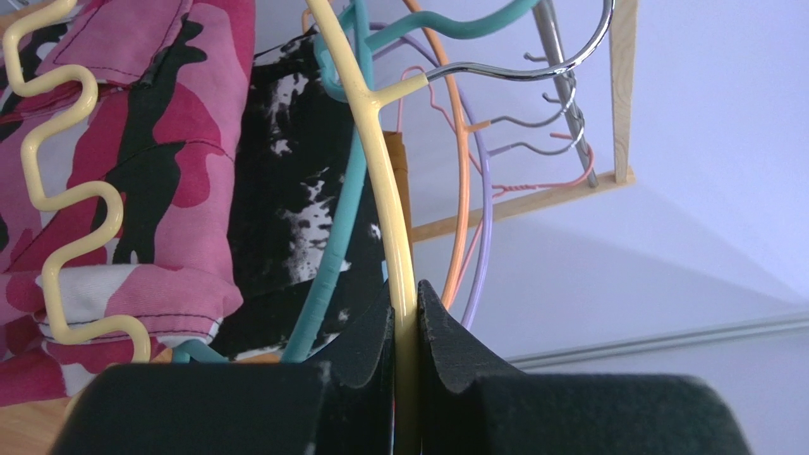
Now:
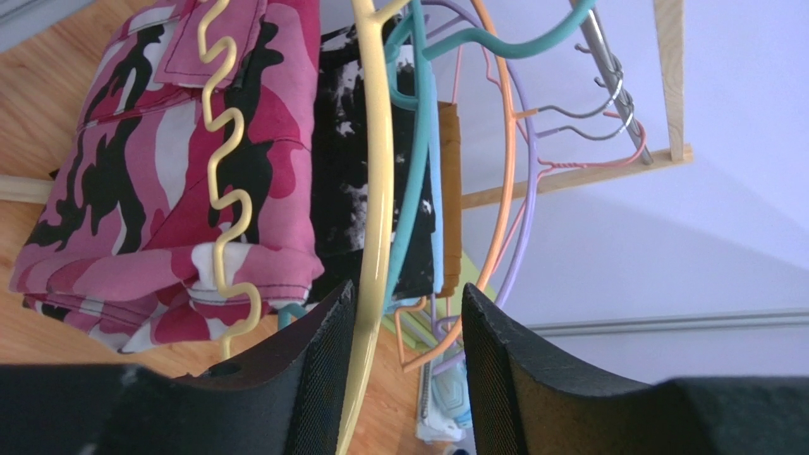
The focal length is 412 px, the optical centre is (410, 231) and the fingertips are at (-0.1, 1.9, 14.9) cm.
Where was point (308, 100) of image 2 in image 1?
[233, 103]
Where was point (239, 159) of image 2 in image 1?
[138, 161]
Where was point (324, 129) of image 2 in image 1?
[256, 148]
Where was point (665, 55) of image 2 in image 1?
[617, 57]
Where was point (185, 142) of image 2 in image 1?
[72, 145]
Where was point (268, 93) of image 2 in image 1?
[184, 91]
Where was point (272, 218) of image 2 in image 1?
[173, 232]
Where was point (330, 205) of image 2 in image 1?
[265, 233]
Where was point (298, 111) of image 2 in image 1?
[220, 113]
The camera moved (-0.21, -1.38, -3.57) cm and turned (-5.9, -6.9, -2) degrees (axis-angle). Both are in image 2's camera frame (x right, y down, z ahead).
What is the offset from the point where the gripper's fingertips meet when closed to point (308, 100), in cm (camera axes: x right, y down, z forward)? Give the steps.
In image 1: (233, 103)
Lens distortion: small
Without the rotation = (233, 103) rotated by (5.9, 6.9, 2) degrees = (289, 56)
Parallax in y = 56 - 100 = -44 px
Pixels from centre = 56 - 231 = -175 px
Depth = (focal length × move down - pixels from centre × move ahead) / parallax = (412 × (-1.38) - (-175) × (-3.57)) / (-44) = (-568.56 - 624.75) / (-44) = -1193.31 / (-44) = 27.1 cm
Right of the camera = (x - centre x) × depth / focal length = (308 - 410) × 27.1 / 412 = -6.7 cm
Down from the camera = (y - centre y) × depth / focal length = (100 - 231) × 27.1 / 412 = -8.6 cm
Offset = (right, down, depth) - fingertips = (-6.7, -8.6, 27.1) - (-0.1, 1.9, 14.9) = (-6.6, -10.5, 12.2) cm
Between the fingers? no
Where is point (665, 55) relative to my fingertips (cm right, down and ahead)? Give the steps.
In image 1: (617, 57)
Lens distortion: small
Without the rotation = (617, 57) rotated by (5.9, 6.9, 2) degrees = (705, -2)
Parallax in y = -2 - 55 = -57 px
Pixels from centre = -2 - 231 = -233 px
Depth = (focal length × move down - pixels from centre × move ahead) / parallax = (412 × (-1.38) - (-233) × (-3.57)) / (-57) = (-568.56 - 831.81) / (-57) = -1400.37 / (-57) = 24.6 cm
Right of the camera ≈ 15.5 cm
Down from the camera ≈ -10.7 cm
Offset = (right, down, depth) - fingertips = (15.5, -10.7, 24.6) - (-0.1, 1.9, 14.9) = (15.6, -12.6, 9.7) cm
Between the fingers? no
